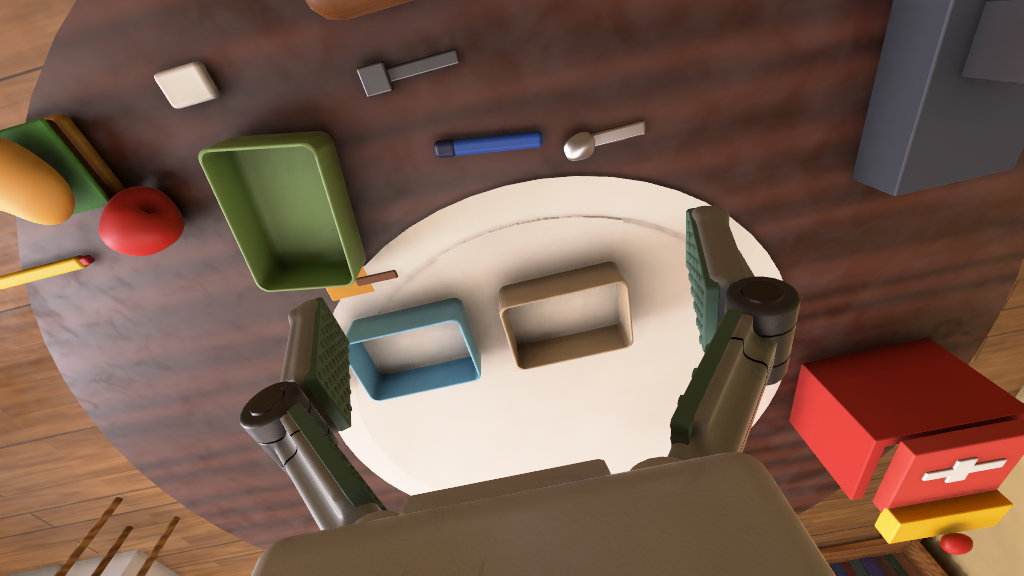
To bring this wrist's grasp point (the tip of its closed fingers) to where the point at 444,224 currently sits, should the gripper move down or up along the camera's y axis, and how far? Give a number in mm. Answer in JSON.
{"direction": "up", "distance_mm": 58}

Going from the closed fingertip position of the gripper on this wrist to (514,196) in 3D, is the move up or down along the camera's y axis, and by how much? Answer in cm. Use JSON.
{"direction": "up", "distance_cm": 8.3}

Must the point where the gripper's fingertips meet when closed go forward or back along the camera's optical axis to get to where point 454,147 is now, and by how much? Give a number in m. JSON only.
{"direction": "forward", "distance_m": 0.189}

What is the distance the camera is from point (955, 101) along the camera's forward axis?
31.3 centimetres

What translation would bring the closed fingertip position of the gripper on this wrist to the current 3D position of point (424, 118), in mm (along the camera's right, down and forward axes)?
(-72, -141, 185)

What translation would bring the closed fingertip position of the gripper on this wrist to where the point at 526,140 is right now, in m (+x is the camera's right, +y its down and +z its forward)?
(0.015, -0.124, 0.190)

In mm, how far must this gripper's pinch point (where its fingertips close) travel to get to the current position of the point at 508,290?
264

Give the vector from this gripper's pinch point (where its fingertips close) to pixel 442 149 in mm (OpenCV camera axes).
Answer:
(-57, -116, 189)

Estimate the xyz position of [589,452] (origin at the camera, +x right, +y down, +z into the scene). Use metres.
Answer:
(0.115, 0.244, 0.598)

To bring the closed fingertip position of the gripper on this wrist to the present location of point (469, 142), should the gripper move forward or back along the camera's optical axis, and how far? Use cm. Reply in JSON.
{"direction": "forward", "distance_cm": 18.8}

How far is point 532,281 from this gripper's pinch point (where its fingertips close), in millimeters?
268

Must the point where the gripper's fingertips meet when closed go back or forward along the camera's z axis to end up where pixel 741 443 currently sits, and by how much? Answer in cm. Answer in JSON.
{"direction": "back", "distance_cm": 7.7}

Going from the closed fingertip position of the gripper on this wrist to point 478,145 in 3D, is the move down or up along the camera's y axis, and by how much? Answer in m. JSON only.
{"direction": "up", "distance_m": 0.119}

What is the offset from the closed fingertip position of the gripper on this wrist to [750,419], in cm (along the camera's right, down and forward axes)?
(5.3, 3.1, -7.3)

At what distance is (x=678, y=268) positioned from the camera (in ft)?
1.420

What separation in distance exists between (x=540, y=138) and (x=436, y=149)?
90 mm

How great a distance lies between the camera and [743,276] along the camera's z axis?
0.357ft

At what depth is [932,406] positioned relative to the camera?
446 millimetres
